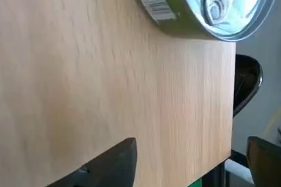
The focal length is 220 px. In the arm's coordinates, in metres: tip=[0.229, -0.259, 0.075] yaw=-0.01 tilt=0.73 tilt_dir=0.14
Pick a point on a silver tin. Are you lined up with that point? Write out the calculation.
Silver tin: at (224, 5)
Spot straight below the gripper: (146, 129)
Gap right in the image ≈ 0.024 m
Gap up in the image ≈ 0.068 m
Image right, in the arm's axes = (cos(yaw), sin(yaw)) = (cos(-0.01), sin(-0.01)) = (1.000, -0.010)
Image up, in the arm's axes = (-sin(yaw), cos(yaw)) = (0.010, 1.000)
Move = gap right · image right + gap up · image up = 0.024 · (1.000, -0.010) + 0.068 · (0.010, 1.000) = (0.025, 0.068) m
New position = tip + move = (0.229, -0.259) + (0.025, 0.068) = (0.254, -0.191) m
Distance to move = √(0.025² + 0.068²) = 0.072 m
Lined up (within 0.02 m)? 0.072 ≥ 0.02, so no
